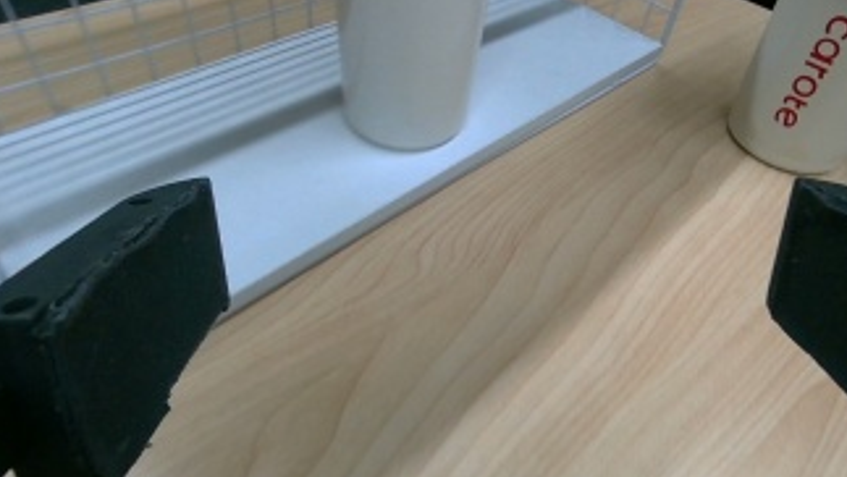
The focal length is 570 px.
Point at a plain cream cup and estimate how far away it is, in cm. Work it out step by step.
Pixel: (410, 22)
Endpoints: (339, 24), (483, 24)
Span in the image = 483 - 339 = 144 px
Real span ≈ 6.3 cm
Distance = focal length * real span / span in the image = 570 * 6.3 / 144 = 24.9 cm
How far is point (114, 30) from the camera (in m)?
0.36
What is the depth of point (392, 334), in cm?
23.0
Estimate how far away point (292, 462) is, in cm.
19.1
